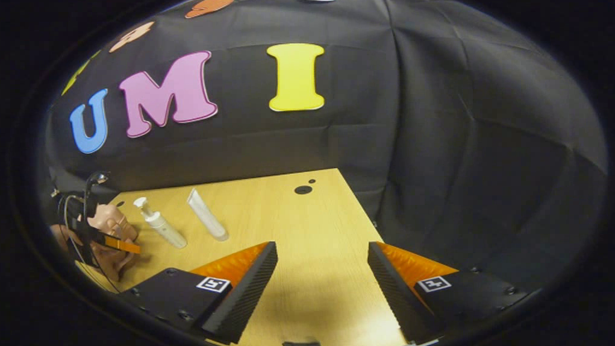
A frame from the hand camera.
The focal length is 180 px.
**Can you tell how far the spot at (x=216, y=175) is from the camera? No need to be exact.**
0.60 m

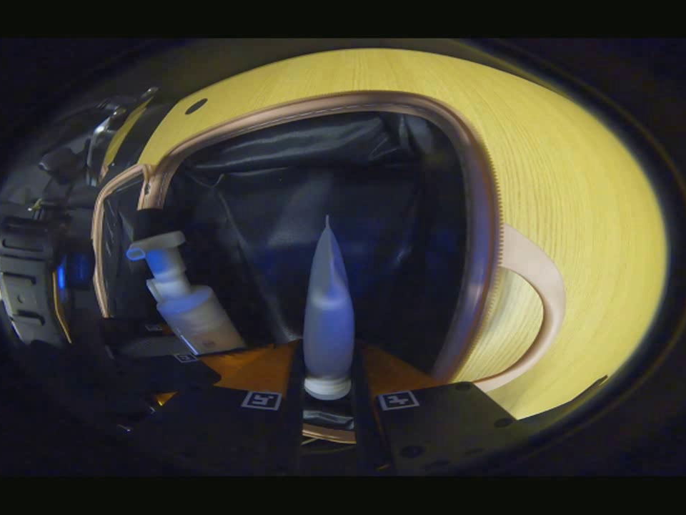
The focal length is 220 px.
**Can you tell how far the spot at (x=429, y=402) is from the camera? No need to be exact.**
0.06 m

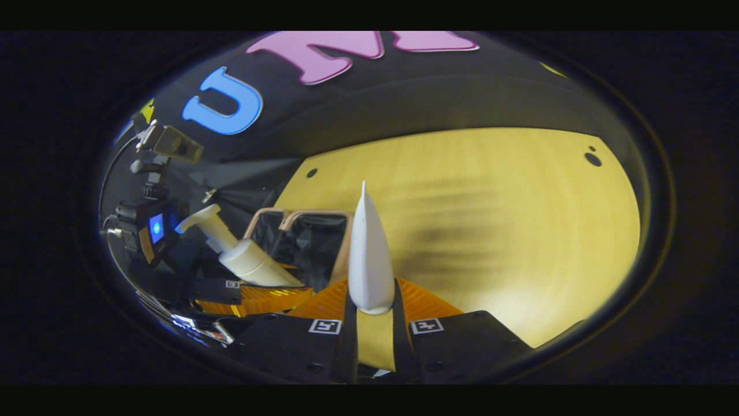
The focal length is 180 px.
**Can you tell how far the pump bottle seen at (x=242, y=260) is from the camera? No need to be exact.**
0.15 m

